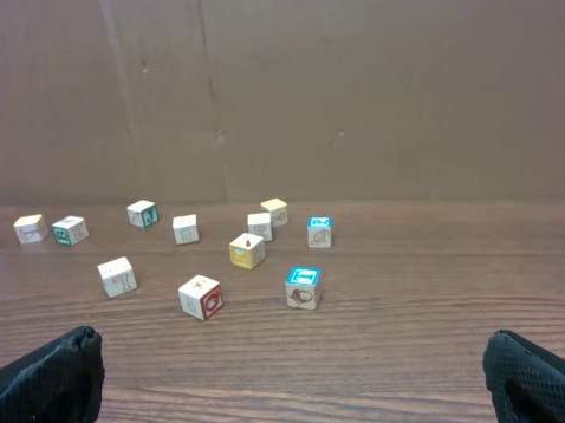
Looking through the back of a transparency of this image, is the wooden cube at (200,293) on the left or right of the bee cube at (302,288)?
1) right 2) left
-> 1) right
If things can only be pushed leftward in the camera's view, which of the bee cube at (302,288) or the wooden cube at (200,293) should be pushed to widen the gap between them?
1) the wooden cube 2) the bee cube
-> 1) the wooden cube
